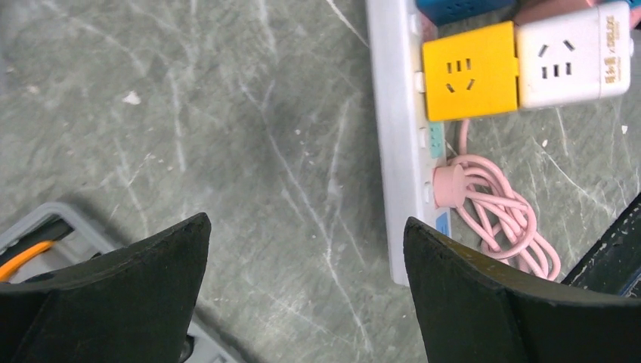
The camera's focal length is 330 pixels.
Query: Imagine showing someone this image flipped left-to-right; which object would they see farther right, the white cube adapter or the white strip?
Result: the white strip
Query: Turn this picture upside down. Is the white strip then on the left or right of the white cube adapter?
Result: right
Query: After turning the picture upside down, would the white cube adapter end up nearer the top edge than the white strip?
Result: no
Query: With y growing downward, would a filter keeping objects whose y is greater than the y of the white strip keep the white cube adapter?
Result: no
